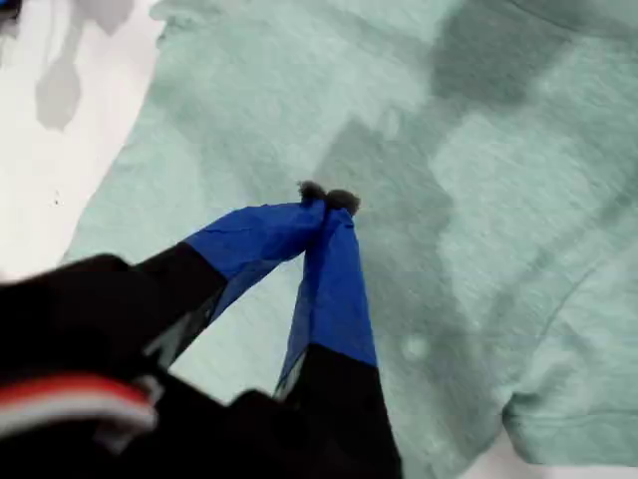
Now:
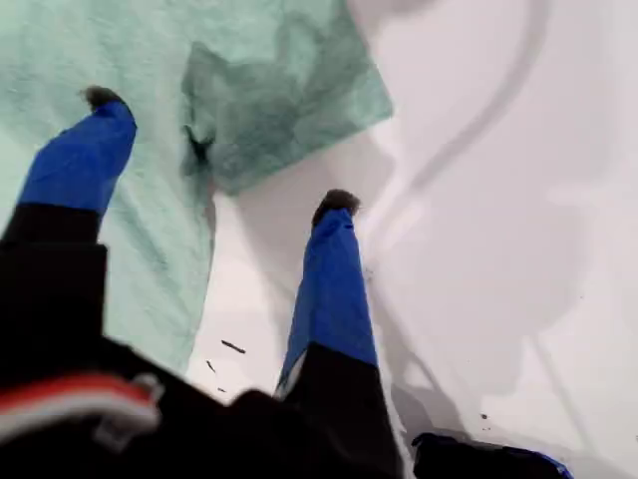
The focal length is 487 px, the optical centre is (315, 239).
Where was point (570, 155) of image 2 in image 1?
out of view
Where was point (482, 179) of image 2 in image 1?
out of view
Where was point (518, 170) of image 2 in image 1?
out of view
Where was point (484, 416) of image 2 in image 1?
out of view
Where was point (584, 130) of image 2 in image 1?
out of view
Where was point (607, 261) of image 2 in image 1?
out of view
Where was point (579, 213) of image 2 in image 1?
out of view
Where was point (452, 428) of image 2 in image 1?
out of view
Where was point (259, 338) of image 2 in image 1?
out of view
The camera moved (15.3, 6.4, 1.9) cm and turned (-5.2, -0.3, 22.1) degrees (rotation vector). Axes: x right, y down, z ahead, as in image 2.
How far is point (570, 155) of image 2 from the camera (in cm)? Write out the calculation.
In image 1: out of view, so can't triangulate
Estimated depth: about 18.7 cm
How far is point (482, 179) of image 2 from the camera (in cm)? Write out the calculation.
In image 1: out of view, so can't triangulate
Estimated depth: about 20.0 cm
